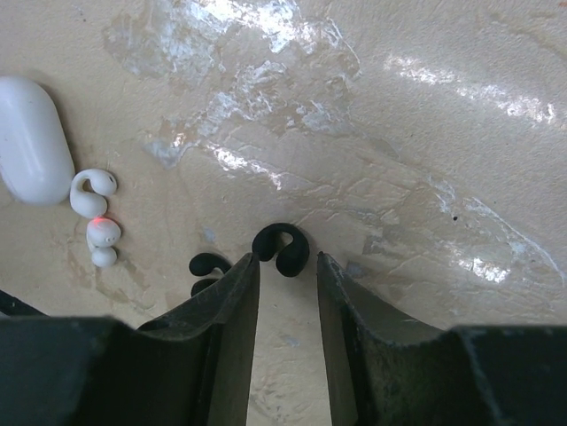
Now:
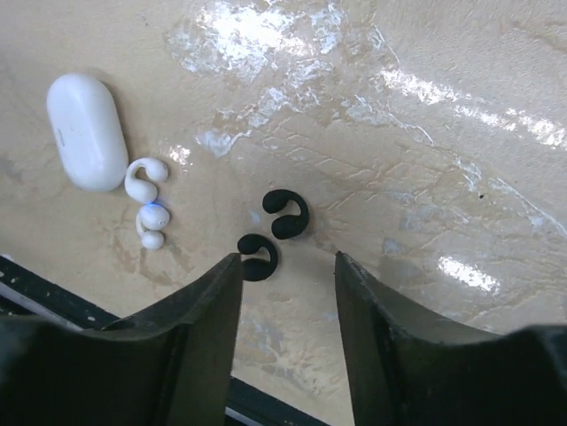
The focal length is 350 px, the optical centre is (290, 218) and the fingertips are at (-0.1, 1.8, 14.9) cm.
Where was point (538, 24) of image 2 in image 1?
[521, 16]
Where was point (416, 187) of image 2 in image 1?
[382, 206]
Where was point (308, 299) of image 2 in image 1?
[269, 324]
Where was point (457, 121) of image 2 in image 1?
[427, 131]
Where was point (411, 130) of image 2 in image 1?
[375, 141]
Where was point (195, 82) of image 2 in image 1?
[139, 85]
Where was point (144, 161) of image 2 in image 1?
[90, 172]
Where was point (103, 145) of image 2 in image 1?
[43, 157]
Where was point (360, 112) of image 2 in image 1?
[317, 120]
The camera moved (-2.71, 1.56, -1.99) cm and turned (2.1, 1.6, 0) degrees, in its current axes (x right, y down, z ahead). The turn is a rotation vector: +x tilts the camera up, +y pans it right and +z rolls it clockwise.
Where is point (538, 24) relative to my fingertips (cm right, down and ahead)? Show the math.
Match in image 1: (521, 16)
Lens distortion: small
Corrected for the turn = (521, 16) rotated by (-2.1, -1.6, 0) degrees = (503, 36)
Shift in x = 503 - 538 = -35 px
Pixels from centre = 503 - 290 = 213 px
Depth = (focal length × move right - pixels from centre × move ahead) / shift = (350 × (-2.71) - 213 × (-1.99)) / (-35) = (-948.5 - (-423.87)) / (-35) = -524.63 / (-35) = 15.0 cm
Right of the camera ≈ 10.8 cm
Down from the camera ≈ -8.4 cm
Offset = (right, down, depth) - fingertips = (10.8, -8.4, 15.0) - (-0.1, 1.8, 14.9) = (10.9, -10.2, 0.1) cm
Would the fingertips close on that exact spot? no
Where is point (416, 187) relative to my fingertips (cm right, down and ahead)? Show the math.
Match in image 1: (382, 206)
Lens distortion: small
Corrected for the turn = (382, 206) rotated by (-2.1, -1.6, 0) degrees = (372, 219)
Shift in x = 372 - 416 = -44 px
Pixels from centre = 372 - 290 = 82 px
Depth = (focal length × move right - pixels from centre × move ahead) / shift = (350 × (-2.71) - 82 × (-1.99)) / (-44) = (-948.5 - (-163.18)) / (-44) = -785.32 / (-44) = 17.8 cm
Right of the camera = (x - centre x) × depth / focal length = (416 - 290) × 17.8 / 350 = 6.4 cm
Down from the camera = (y - centre y) × depth / focal length = (187 - 218) × 17.8 / 350 = -1.6 cm
Offset = (right, down, depth) - fingertips = (6.4, -1.6, 17.8) - (-0.1, 1.8, 14.9) = (6.5, -3.4, 2.9) cm
Would the fingertips close on that exact spot? no
